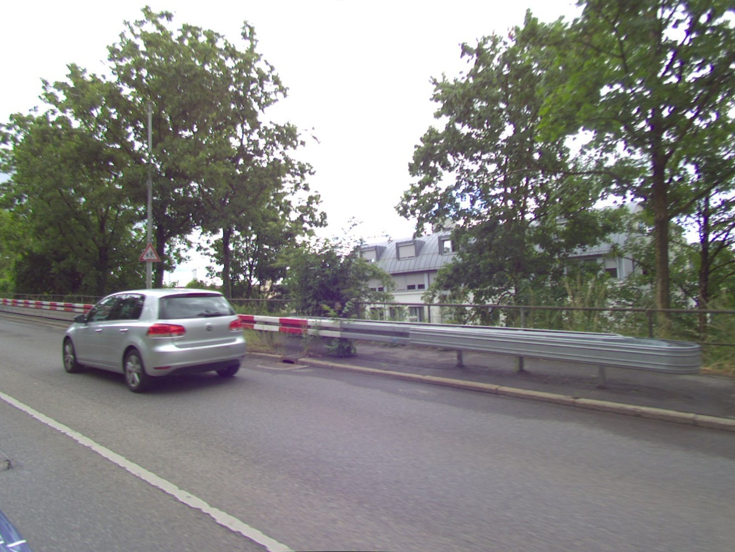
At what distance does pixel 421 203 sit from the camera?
21019 mm

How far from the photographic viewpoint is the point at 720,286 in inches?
586

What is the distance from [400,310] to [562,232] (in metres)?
9.85

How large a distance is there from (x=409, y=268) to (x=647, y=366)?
128ft

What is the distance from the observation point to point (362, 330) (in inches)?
341

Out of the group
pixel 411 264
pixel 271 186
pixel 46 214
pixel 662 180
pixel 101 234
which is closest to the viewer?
pixel 662 180

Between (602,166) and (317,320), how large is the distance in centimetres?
787

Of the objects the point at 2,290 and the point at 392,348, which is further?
the point at 2,290

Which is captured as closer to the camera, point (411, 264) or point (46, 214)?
point (46, 214)

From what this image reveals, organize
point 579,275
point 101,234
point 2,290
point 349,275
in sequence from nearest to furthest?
1. point 349,275
2. point 579,275
3. point 101,234
4. point 2,290

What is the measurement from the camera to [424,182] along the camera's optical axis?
20.0 metres

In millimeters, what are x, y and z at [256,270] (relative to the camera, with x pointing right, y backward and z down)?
(-7734, -31314, -372)

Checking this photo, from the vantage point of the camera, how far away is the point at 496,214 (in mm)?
17105

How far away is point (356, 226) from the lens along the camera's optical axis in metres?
11.7

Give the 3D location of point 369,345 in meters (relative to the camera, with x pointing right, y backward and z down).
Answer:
(0.04, -10.46, 1.55)

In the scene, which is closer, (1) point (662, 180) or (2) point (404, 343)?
(2) point (404, 343)

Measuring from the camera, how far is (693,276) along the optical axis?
15900mm

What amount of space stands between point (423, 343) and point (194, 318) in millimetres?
3785

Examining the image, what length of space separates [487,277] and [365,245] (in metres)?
8.30

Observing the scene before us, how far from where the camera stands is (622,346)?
19.3ft

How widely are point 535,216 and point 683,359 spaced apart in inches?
528

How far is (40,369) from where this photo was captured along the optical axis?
28.5 feet

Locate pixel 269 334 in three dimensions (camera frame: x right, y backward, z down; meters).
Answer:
(-1.32, -6.09, 0.77)
